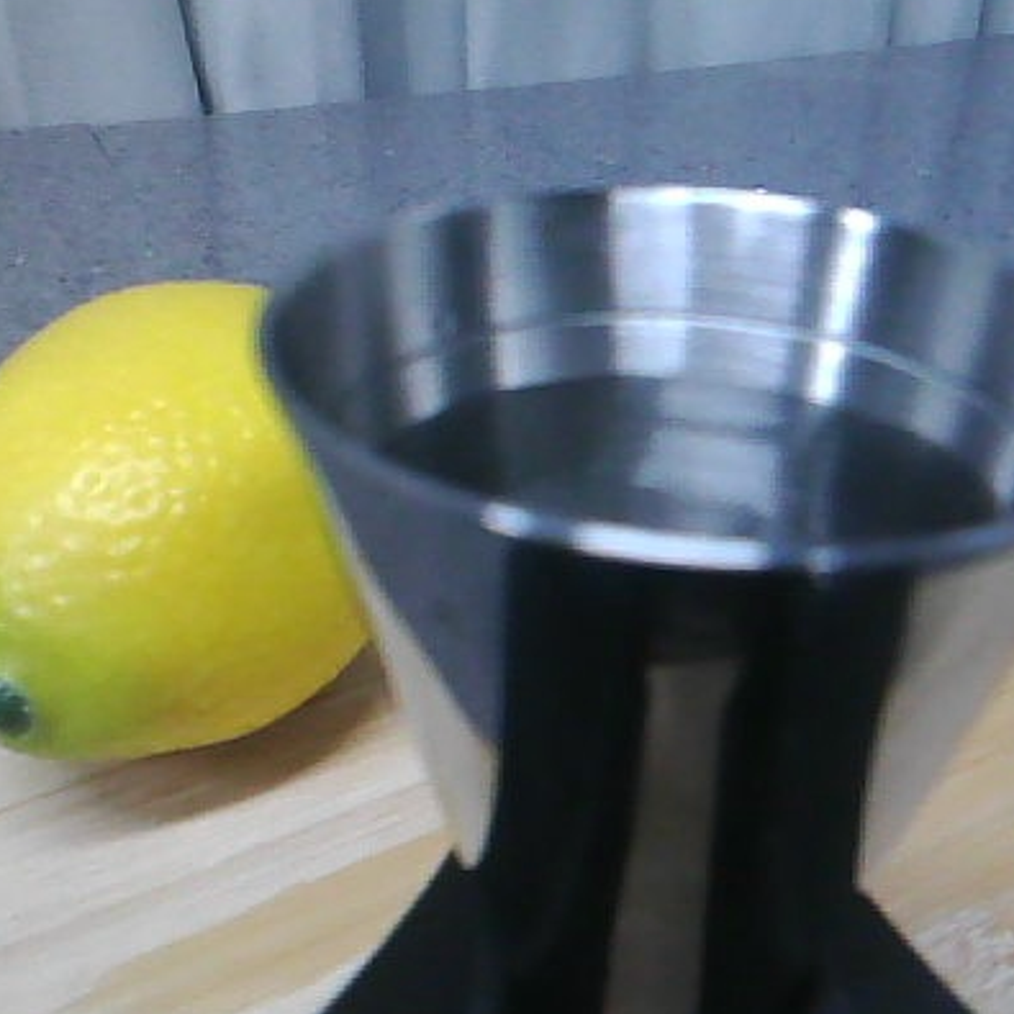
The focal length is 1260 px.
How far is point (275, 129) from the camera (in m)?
0.52
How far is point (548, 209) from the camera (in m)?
0.09
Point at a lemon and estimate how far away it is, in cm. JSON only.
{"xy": [134, 586], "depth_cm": 16.1}
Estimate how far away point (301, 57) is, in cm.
53.9
